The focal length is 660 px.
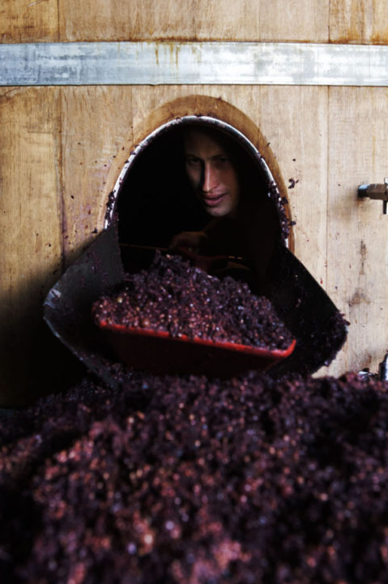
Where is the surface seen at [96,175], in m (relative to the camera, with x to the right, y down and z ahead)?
(-0.30, -0.36, 2.10)

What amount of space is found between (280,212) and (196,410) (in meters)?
0.93

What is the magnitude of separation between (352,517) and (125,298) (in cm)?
98

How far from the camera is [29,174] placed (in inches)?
83.3

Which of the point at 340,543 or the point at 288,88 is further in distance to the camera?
the point at 288,88

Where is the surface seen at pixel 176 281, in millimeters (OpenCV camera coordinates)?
(-50, -31, 1883)

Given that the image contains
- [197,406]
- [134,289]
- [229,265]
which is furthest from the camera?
[229,265]

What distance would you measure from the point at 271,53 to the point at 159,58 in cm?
35

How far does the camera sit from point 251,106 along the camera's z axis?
6.86 feet

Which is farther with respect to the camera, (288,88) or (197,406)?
(288,88)

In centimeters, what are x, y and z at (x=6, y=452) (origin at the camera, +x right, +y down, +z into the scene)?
(-40, 34, 140)

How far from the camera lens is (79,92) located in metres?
2.07

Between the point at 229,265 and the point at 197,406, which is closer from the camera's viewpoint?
the point at 197,406

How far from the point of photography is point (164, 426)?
1.34 m

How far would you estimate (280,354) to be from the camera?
5.80 feet

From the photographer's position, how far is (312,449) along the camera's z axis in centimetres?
131

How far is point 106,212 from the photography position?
84.0 inches

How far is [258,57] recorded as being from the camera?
81.3 inches

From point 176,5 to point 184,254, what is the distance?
3.48 feet

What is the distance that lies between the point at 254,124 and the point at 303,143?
17 centimetres

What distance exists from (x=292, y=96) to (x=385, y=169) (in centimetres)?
39

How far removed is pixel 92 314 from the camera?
6.14ft

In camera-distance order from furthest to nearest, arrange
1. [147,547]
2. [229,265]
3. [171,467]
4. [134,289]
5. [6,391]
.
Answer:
[229,265] > [6,391] > [134,289] > [171,467] > [147,547]
